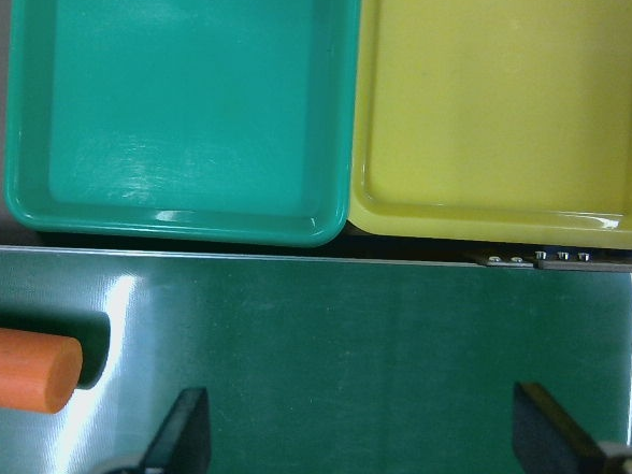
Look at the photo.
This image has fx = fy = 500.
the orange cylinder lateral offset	left: 18.4cm
